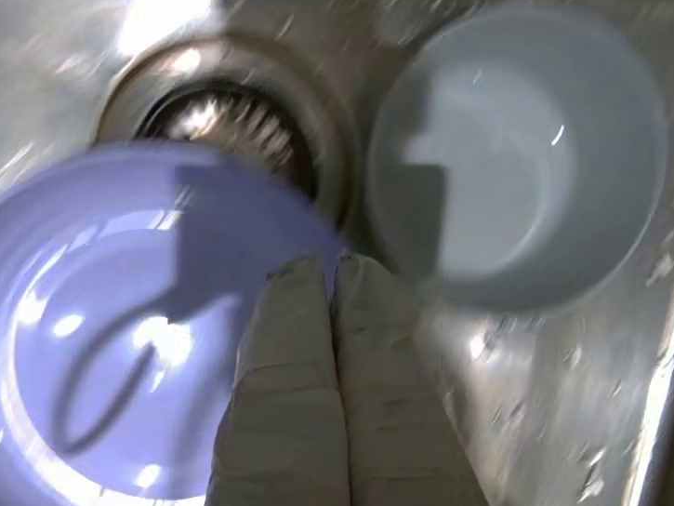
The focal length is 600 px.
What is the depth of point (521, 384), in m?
0.28
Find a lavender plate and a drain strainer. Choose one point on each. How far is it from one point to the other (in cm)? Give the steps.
Lavender plate: at (109, 265), depth ~ 25.4 cm
Drain strainer: at (220, 93), depth ~ 25.9 cm
Difference across the image ~ 8.9 cm
Depth difference = 25.9 - 25.4 = 0.5 cm
Straight-line distance = sqrt(difference across the image**2 + depth difference**2) = sqrt(8.9**2 + 0.5**2) = 8.9 cm
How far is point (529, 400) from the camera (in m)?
0.28
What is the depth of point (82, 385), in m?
0.26
